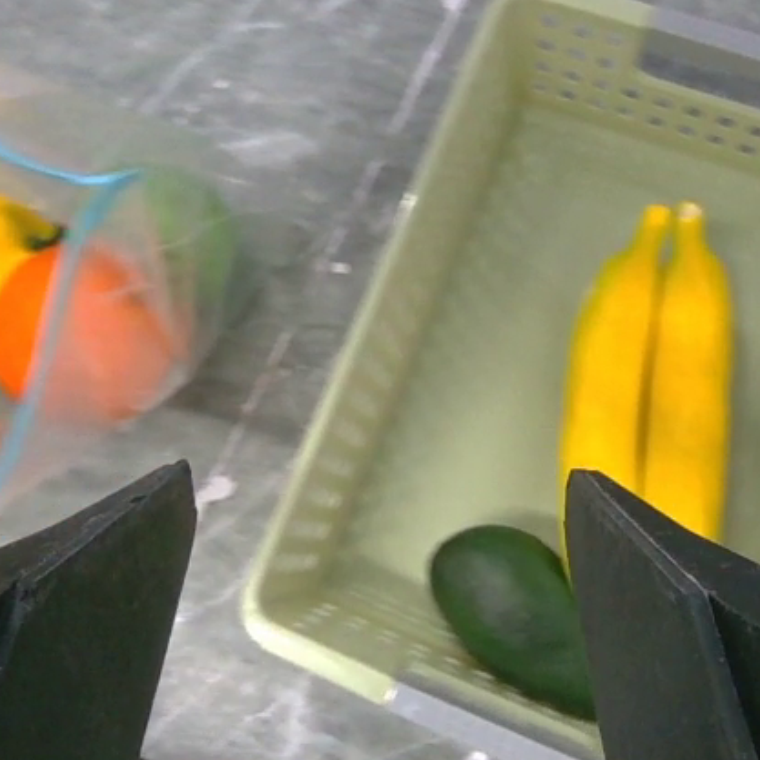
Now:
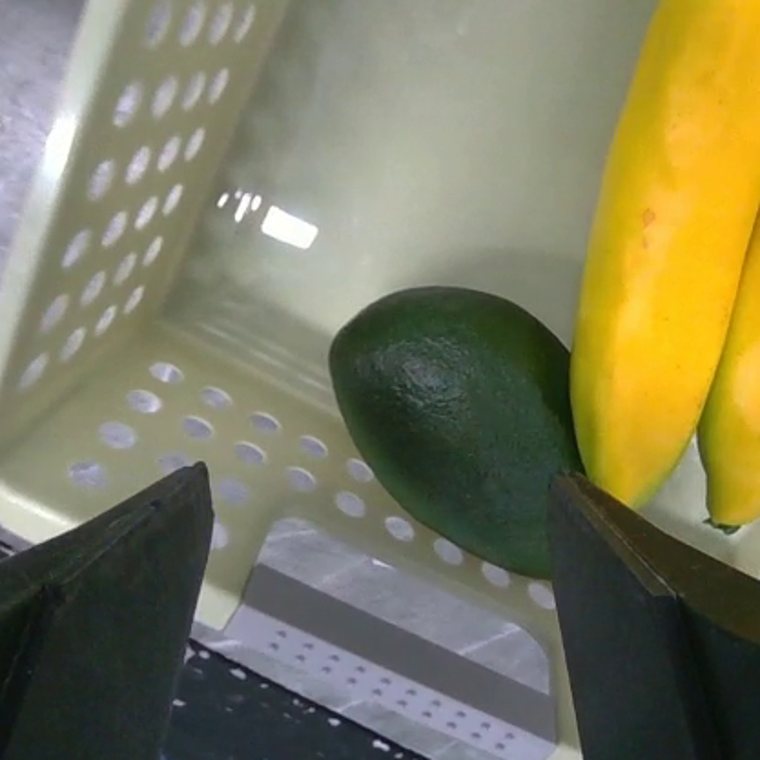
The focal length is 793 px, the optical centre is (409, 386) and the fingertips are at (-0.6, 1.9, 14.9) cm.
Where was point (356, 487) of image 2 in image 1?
[451, 661]
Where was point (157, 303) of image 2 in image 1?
[322, 573]
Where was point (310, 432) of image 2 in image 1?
[416, 643]
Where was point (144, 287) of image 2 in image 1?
[319, 553]
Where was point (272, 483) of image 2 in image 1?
[401, 651]
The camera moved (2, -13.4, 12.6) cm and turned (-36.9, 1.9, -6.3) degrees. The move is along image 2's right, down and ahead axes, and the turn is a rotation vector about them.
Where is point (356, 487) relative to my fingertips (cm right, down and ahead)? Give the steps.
Same point in image 1: (451, 661)
Lens distortion: small
Corrected for the turn = (451, 661) rotated by (36.9, -1.9, 6.3) degrees = (422, 134)
Parallax in y = 134 − 487 = -353 px
Pixels from centre = 134 − 386 = -252 px
Depth = (focal length × move down − pixels from centre × move ahead) ÷ parallax = (793 × (-13.4) − (-252) × 12.6) ÷ (-353) = (-10626.2 − (-3175.2)) ÷ (-353) = -7451 ÷ (-353) = 21.1 cm
Right of the camera = (x − centre x) × depth ÷ focal length = (356 − 409) × 21.1 ÷ 793 = -1.4 cm
Down from the camera = (y − centre y) × depth ÷ focal length = (487 − 386) × 21.1 ÷ 793 = 2.7 cm
Offset = (right, down, depth) − fingertips = (-1.4, 2.7, 21.1) − (-0.6, 1.9, 14.9) = (-0.8, 0.8, 6.2) cm
Between the fingers? no
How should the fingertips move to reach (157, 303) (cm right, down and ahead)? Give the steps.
Same point in image 1: (322, 573)
Lens distortion: small
Corrected for the turn = (322, 573) rotated by (36.9, -1.9, 6.3) degrees = (297, 26)
Parallax in y = 26 − 303 = -277 px
Pixels from centre = 26 − 386 = -360 px
Depth = (focal length × move down − pixels from centre × move ahead) ÷ parallax = (793 × (-13.4) − (-360) × 12.6) ÷ (-277) = (-10626.2 − (-4536)) ÷ (-277) = -6090.2 ÷ (-277) = 22.0 cm
Right of the camera = (x − centre x) × depth ÷ focal length = (157 − 409) × 22.0 ÷ 793 = -7.0 cm
Down from the camera = (y − centre y) × depth ÷ focal length = (303 − 386) × 22.0 ÷ 793 = -2.3 cm
Offset = (right, down, depth) − fingertips = (-7.0, -2.3, 22.0) − (-0.6, 1.9, 14.9) = (-6.4, -4.2, 7.1) cm
Between the fingers? no
